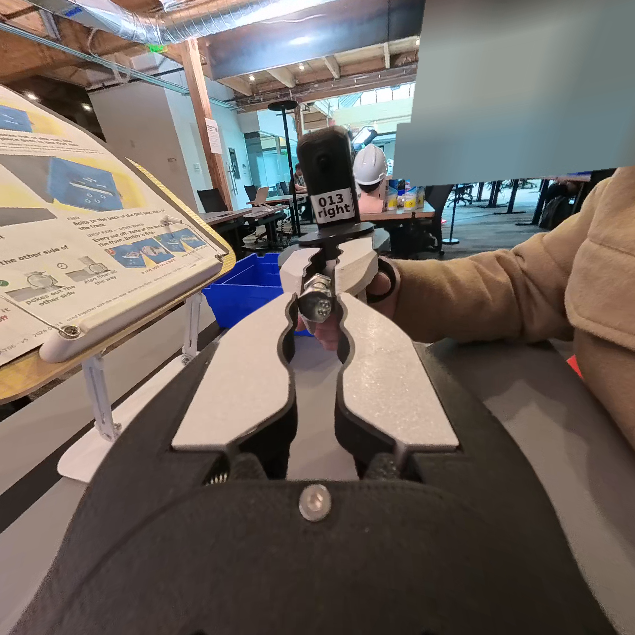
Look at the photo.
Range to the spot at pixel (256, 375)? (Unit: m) 0.08 metres.
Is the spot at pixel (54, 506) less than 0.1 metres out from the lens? Nope.
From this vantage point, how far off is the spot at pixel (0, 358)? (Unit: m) 0.17 metres.
